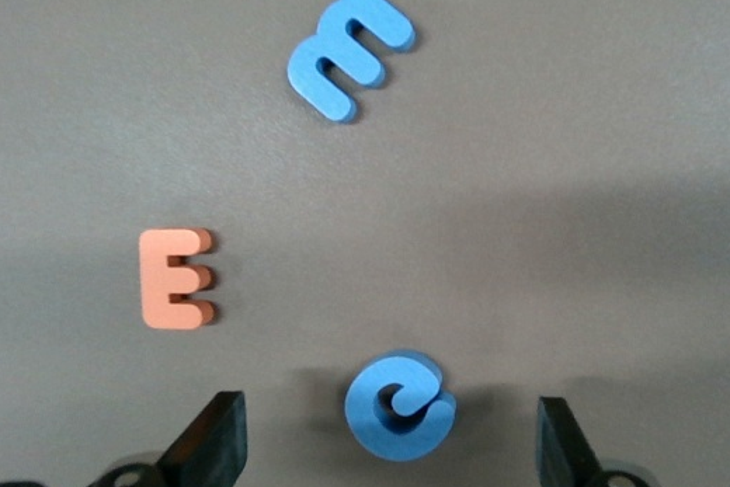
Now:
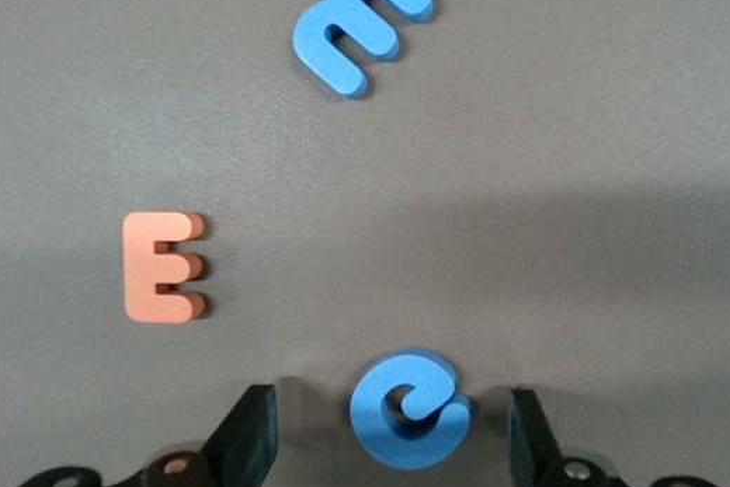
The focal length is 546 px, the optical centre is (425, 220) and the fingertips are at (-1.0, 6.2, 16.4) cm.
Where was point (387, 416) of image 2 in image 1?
[378, 412]
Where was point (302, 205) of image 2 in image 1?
[299, 221]
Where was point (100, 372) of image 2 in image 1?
[121, 374]
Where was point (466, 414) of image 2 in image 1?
[451, 411]
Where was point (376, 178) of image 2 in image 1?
[366, 195]
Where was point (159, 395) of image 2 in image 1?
[175, 394]
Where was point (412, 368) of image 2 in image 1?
[400, 369]
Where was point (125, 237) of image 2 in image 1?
[141, 252]
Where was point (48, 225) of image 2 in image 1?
[73, 241]
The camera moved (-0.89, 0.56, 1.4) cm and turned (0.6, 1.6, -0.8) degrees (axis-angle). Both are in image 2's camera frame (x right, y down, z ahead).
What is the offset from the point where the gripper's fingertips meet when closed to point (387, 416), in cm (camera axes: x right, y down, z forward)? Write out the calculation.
Match in image 1: (378, 412)
Lens distortion: small
With the camera's turn undone = (378, 412) rotated by (-0.6, -1.6, 0.8) degrees = (360, 418)
Shift in x = 360 - 387 = -27 px
Pixels from centre = 360 - 425 = -65 px
Depth = (focal length * move right - pixels from centre * move ahead) / shift = (546 * (-0.89) - (-65) * 1.4) / (-27) = (-485.94 - (-91)) / (-27) = -394.94 / (-27) = 14.6 cm
Right of the camera = (x - centre x) * depth / focal length = (387 - 425) * 14.6 / 546 = -1.0 cm
Down from the camera = (y - centre y) * depth / focal length = (416 - 220) * 14.6 / 546 = 5.2 cm
From the fingertips = (right, down, depth) - fingertips = (-1.0, 5.2, 14.6) - (-1.0, 6.2, 16.4) = (0.0, -1.0, -1.8) cm
Between the fingers? maybe
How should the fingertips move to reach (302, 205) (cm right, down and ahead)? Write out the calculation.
Match in image 1: (299, 221)
Lens distortion: small
With the camera's turn undone = (299, 221) rotated by (-0.6, -1.6, 0.8) degrees = (283, 225)
Shift in y = 225 - 205 = 20 px
Pixels from centre = 225 - 220 = 5 px
Depth = (focal length * move down - pixels from centre * move ahead) / shift = (546 * 0.56 - 5 * 1.4) / 20 = (305.76 - 7) / 20 = 298.76 / 20 = 14.9 cm
Right of the camera = (x - centre x) * depth / focal length = (302 - 425) * 14.9 / 546 = -3.4 cm
Down from the camera = (y - centre y) * depth / focal length = (205 - 220) * 14.9 / 546 = -0.4 cm
From the fingertips = (right, down, depth) - fingertips = (-3.4, -0.4, 14.9) - (-1.0, 6.2, 16.4) = (-2.4, -6.6, -1.5) cm
Between the fingers? no
